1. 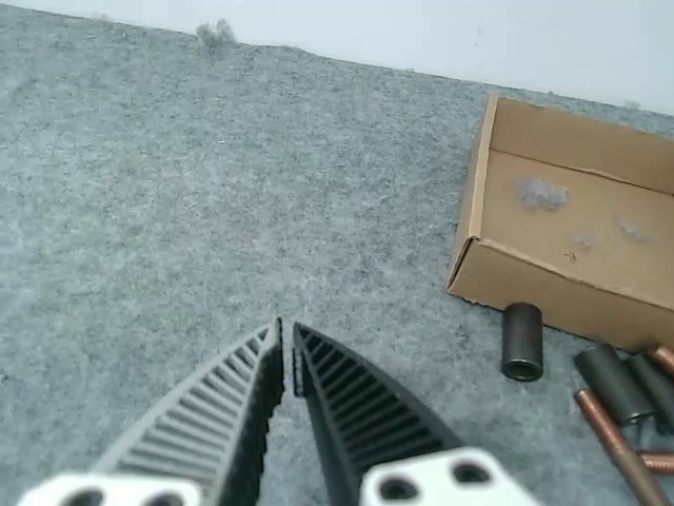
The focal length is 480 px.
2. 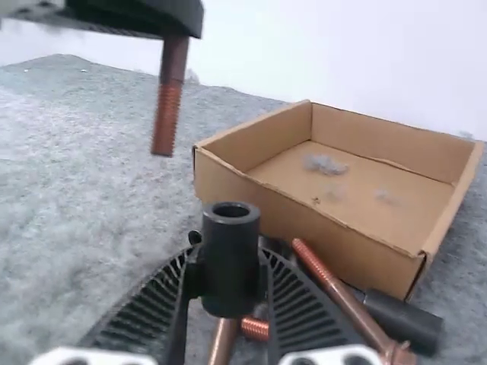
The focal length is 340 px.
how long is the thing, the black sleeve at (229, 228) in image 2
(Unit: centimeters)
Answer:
3.7 cm or so.
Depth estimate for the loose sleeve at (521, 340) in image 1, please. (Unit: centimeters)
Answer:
I'd say 20.9 cm.
